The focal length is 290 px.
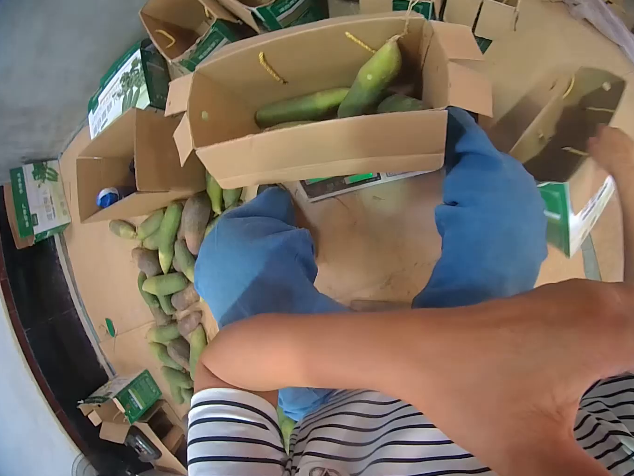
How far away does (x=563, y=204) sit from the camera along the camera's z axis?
13.55 inches

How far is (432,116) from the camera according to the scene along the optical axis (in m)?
0.302

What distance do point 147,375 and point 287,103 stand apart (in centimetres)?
122.2

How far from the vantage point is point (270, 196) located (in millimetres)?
500

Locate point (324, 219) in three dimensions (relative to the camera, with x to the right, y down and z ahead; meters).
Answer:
(0.019, -0.046, 0.721)

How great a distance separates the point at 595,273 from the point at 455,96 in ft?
2.405

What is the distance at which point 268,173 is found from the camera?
1.363 ft

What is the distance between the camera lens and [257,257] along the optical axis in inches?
11.15

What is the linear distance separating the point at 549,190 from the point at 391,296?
466 millimetres

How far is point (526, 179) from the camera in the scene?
0.239 metres

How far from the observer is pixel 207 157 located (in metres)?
0.391

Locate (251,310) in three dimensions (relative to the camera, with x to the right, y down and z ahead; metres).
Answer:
(-0.068, 0.072, 0.278)

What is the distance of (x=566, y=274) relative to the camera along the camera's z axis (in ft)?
1.868

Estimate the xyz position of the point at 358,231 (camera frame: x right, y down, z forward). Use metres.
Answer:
(0.104, -0.015, 0.712)

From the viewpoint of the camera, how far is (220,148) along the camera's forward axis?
1.235 feet

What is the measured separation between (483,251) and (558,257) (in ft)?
1.919

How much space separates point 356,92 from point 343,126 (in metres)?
0.152
